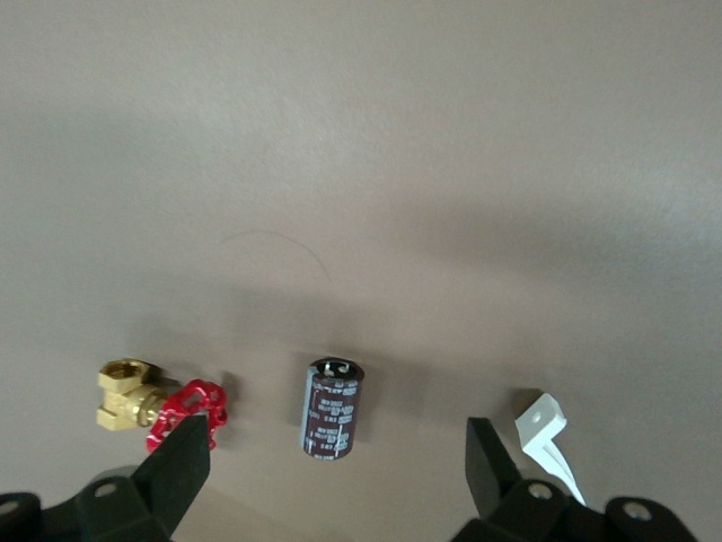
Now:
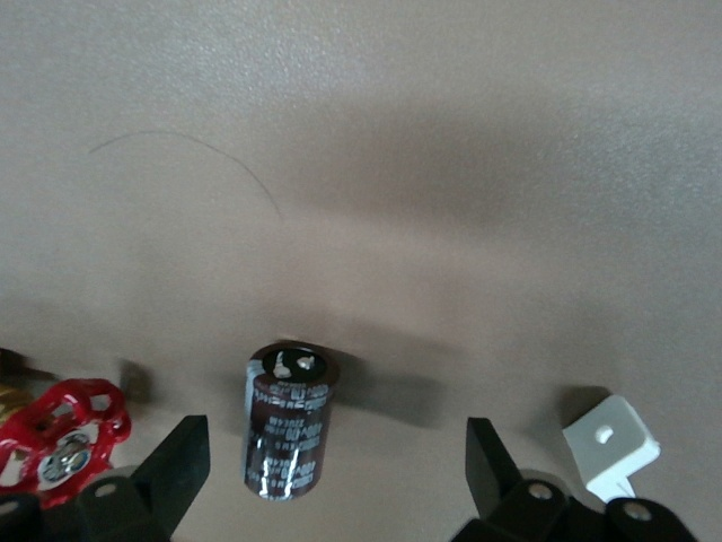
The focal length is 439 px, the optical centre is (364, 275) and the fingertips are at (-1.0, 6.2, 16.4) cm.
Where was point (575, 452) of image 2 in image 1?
[520, 430]
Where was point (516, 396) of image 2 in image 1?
[481, 396]
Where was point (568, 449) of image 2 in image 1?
[516, 430]
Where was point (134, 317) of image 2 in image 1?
[235, 343]
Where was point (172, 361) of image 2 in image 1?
[256, 372]
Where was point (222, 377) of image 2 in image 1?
[287, 382]
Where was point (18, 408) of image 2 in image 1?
[163, 399]
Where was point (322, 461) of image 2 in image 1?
[353, 433]
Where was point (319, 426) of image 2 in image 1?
[351, 408]
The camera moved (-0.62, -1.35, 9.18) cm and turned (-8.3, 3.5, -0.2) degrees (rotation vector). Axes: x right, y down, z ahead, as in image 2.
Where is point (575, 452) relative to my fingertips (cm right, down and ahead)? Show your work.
Same point in image 1: (520, 430)
Lens distortion: small
Corrected for the turn = (520, 430) rotated by (8.3, -3.5, 0.2) degrees = (485, 360)
Parallax in y = 360 - 452 = -92 px
Pixels from centre = 360 - 275 = 85 px
Depth = (focal length × move down - pixels from centre × move ahead) / parallax = (439 × (-1.35) - 85 × 9.18) / (-92) = (-592.65 - 780.3) / (-92) = -1372.95 / (-92) = 14.9 cm
Right of the camera ≈ 7.3 cm
Down from the camera ≈ 6.1 cm
From the fingertips = (right, down, depth) - fingertips = (7.3, 6.1, 14.9) - (-1.0, 6.2, 16.4) = (8.3, -0.1, -1.5) cm
Between the fingers? no
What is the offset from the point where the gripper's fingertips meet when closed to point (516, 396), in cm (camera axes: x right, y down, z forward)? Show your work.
Same point in image 1: (481, 396)
Lens distortion: small
Corrected for the turn = (481, 396) rotated by (8.3, -3.5, 0.2) degrees = (449, 329)
Parallax in x = 449 - 516 = -67 px
Pixels from centre = 449 - 364 = 85 px
Depth = (focal length × move right - pixels from centre × move ahead) / parallax = (439 × (-0.62) - 85 × 9.18) / (-67) = (-272.18 - 780.3) / (-67) = -1052.48 / (-67) = 15.7 cm
Right of the camera = (x - centre x) × depth / focal length = (516 - 364) × 15.7 / 439 = 5.4 cm
Down from the camera = (y - centre y) × depth / focal length = (396 - 275) × 15.7 / 439 = 4.3 cm
From the fingertips = (right, down, depth) - fingertips = (5.4, 4.3, 15.7) - (-1.0, 6.2, 16.4) = (6.4, -1.9, -0.7) cm
Between the fingers? no
